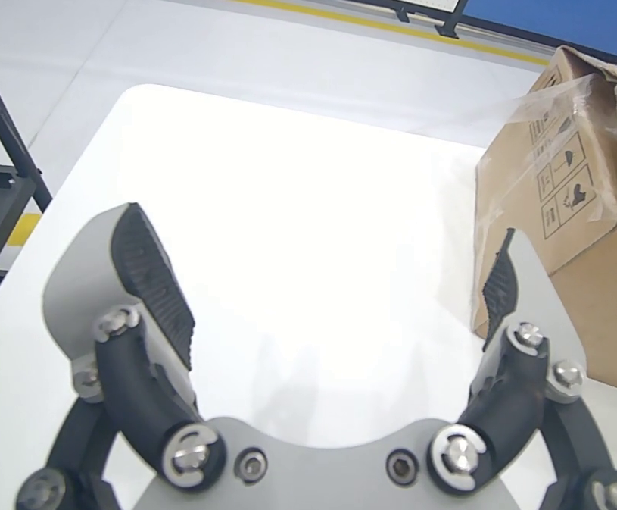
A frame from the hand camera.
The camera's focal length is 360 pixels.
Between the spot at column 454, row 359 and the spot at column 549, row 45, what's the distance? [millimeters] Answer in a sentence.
The distance of the spot at column 454, row 359 from the spot at column 549, row 45 is about 2876 millimeters.
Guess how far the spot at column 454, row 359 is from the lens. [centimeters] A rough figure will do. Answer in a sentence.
From where the picture was taken, the spot at column 454, row 359 is about 30 centimeters away.
